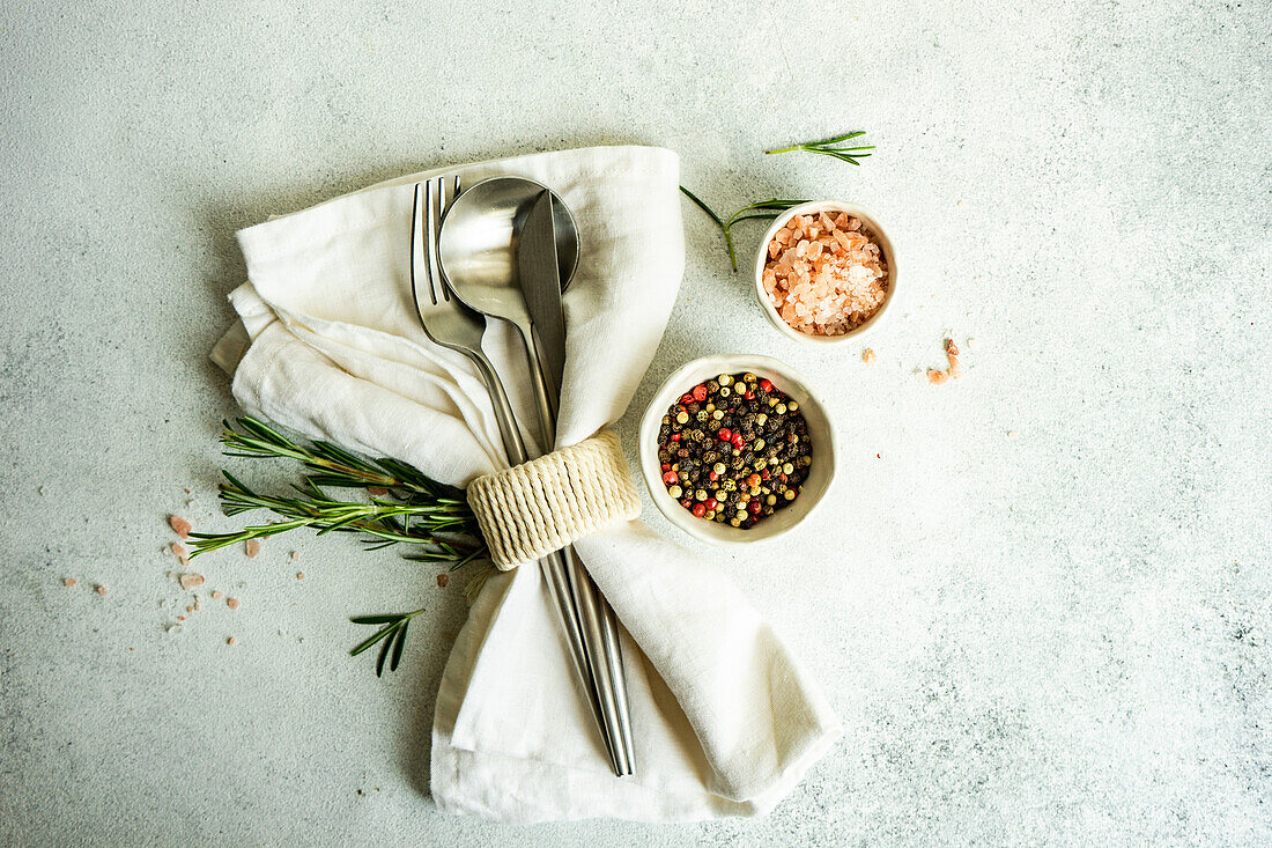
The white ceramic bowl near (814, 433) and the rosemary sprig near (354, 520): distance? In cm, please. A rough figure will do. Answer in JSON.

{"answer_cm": 16}

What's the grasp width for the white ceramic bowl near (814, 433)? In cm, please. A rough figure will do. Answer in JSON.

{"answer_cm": 6}

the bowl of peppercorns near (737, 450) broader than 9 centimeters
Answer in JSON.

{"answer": false}

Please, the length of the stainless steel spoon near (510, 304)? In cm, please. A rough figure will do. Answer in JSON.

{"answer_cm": 20}

